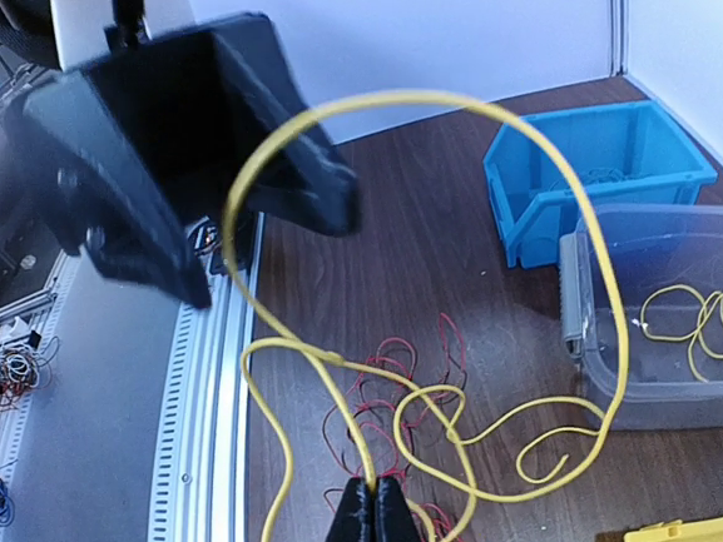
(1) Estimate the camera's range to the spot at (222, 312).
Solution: The camera is separated from the spot at (222, 312) by 55 cm.
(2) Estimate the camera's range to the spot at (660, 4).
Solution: The camera is separated from the spot at (660, 4) by 48 cm.
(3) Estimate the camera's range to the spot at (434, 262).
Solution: The camera is separated from the spot at (434, 262) by 50 cm.
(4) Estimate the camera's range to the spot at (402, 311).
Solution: The camera is separated from the spot at (402, 311) by 47 cm.
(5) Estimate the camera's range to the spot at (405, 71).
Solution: The camera is separated from the spot at (405, 71) by 70 cm.
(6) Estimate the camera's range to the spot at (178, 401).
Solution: The camera is separated from the spot at (178, 401) by 48 cm.
